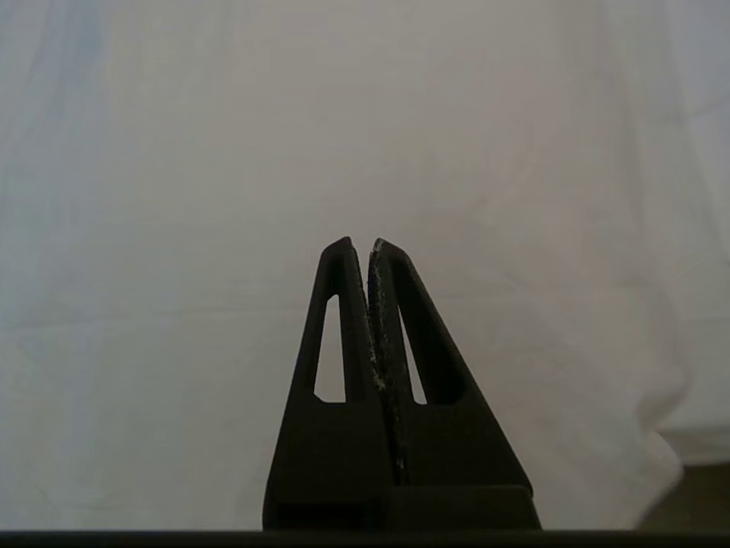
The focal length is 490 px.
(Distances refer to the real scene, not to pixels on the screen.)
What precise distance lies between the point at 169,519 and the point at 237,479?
0.142 feet

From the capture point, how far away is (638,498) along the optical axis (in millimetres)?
217

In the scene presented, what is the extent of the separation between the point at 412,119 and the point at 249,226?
3.58 inches

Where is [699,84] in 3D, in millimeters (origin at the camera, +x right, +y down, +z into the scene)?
(137, -78, 209)

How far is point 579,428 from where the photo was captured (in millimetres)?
212

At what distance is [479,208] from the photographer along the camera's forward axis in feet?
0.702

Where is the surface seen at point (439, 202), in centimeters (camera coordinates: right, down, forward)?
(3.2, -3.1, 21.7)

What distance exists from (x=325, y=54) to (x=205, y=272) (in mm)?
123

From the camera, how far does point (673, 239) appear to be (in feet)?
0.666

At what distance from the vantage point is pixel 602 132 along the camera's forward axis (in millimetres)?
210

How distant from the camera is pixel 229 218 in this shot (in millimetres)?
239

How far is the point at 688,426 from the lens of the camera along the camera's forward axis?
0.690ft

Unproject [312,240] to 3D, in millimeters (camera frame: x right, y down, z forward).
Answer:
(-24, -16, 225)

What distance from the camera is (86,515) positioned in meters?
0.248

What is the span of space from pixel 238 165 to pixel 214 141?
0.074 feet

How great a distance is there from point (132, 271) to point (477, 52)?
202 millimetres

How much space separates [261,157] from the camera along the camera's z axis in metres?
0.240

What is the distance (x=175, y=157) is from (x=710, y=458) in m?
0.286
